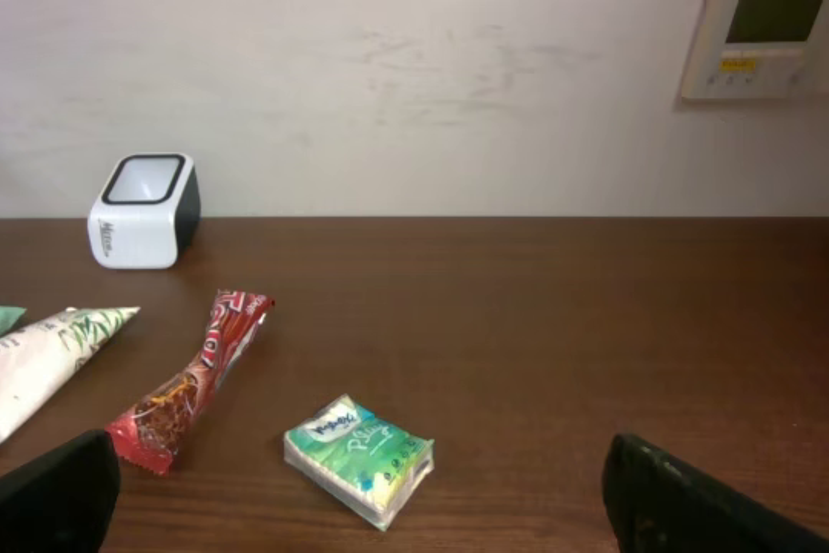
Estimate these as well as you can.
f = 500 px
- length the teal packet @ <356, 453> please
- around 7.1 centimeters
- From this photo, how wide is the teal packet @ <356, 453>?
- around 4.9 centimeters
